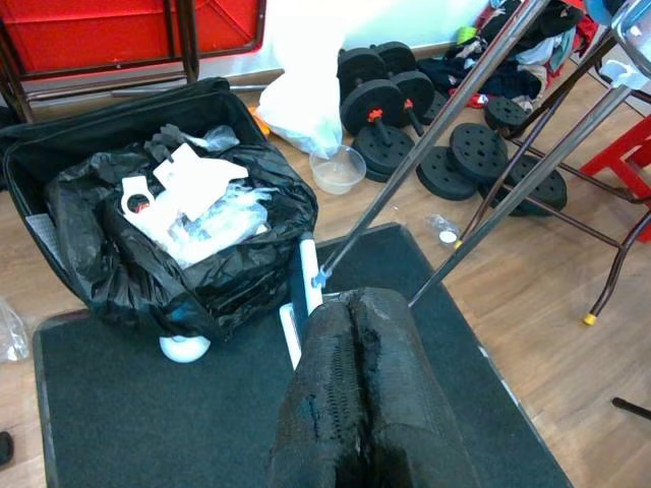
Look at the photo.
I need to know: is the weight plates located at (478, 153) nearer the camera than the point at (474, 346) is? no
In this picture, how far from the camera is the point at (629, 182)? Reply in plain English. Roughly 140.9cm from the viewpoint.
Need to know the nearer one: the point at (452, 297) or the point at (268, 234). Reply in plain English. I'd say the point at (268, 234).
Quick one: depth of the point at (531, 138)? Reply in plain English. Roughly 118.0cm.
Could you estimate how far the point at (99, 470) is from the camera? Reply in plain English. Approximately 72.0cm.
